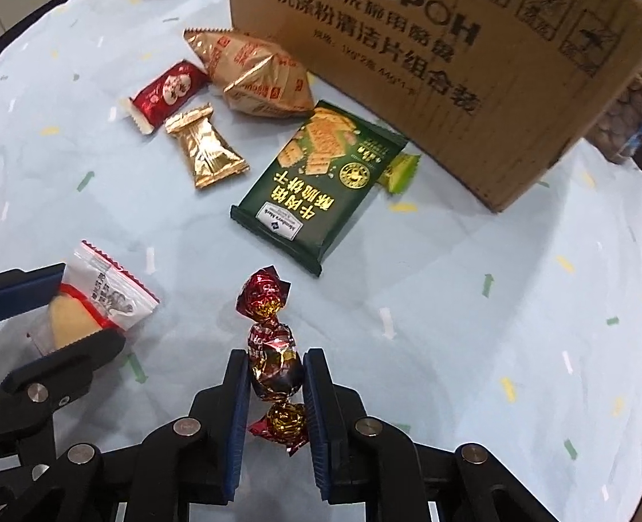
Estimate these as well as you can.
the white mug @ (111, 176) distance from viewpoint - not visible
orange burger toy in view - N
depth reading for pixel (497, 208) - 7.5 inches
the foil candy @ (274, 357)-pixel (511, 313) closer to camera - the foil candy @ (274, 357)
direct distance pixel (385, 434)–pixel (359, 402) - 0.7 inches
